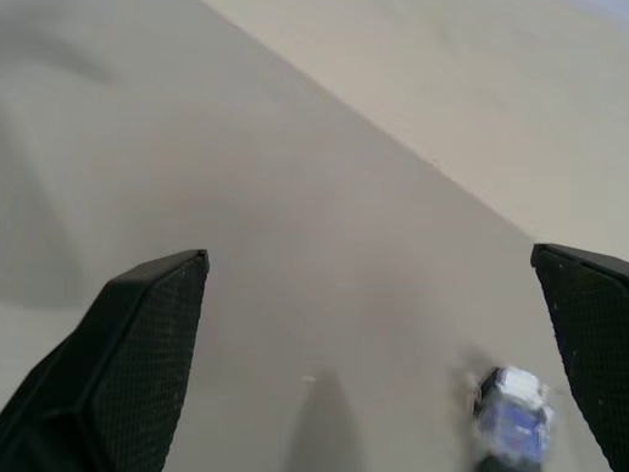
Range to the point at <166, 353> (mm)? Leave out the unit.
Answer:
79
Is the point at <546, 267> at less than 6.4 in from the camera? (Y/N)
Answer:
Y.
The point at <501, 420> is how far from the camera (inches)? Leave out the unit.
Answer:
5.6
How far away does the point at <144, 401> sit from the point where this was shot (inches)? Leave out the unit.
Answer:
2.8
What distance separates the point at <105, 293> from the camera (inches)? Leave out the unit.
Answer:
2.9
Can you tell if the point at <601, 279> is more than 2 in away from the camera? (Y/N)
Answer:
Y.
